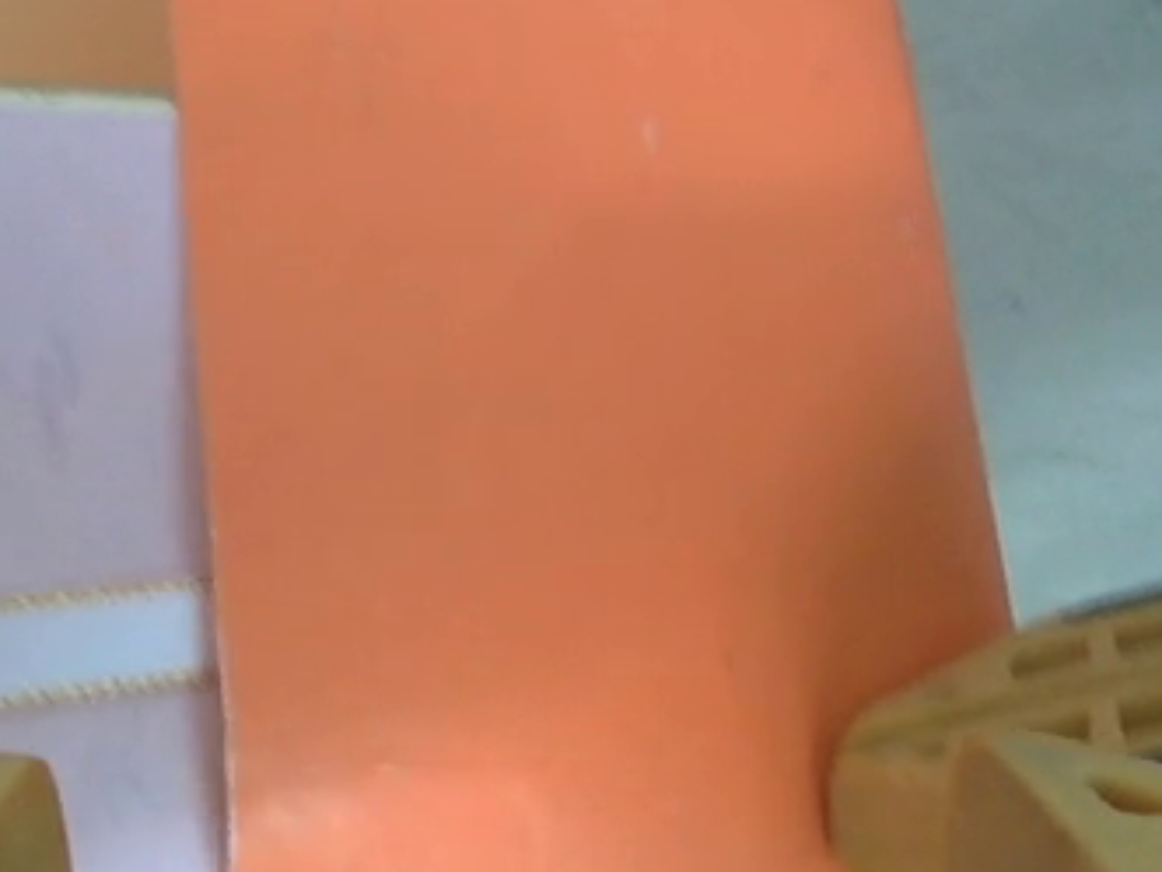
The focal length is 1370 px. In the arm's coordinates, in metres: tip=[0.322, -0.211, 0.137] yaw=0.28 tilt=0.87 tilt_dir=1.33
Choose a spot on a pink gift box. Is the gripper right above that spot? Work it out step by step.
Pink gift box: at (29, 418)
Where the gripper would land: (228, 759)
Gap right in the picture ≈ -0.023 m
Gap up in the picture ≈ 0.033 m
Picture right, in the arm's axes = (cos(yaw), sin(yaw)) = (cos(0.28), sin(0.28)) = (0.961, 0.276)
Picture up, in the arm's axes = (-sin(yaw), cos(yaw)) = (-0.276, 0.961)
Move = gap right × picture right + gap up × picture up = -0.023 × (0.961, 0.276) + 0.033 × (-0.276, 0.961) = (-0.031, 0.025) m
New position = tip + move = (0.322, -0.211) + (-0.031, 0.025) = (0.291, -0.186) m
Length of the move = √((-0.031)² + 0.025²) = 0.040 m
Lined up (within 0.02 m)? 0.040 ≥ 0.02, so no
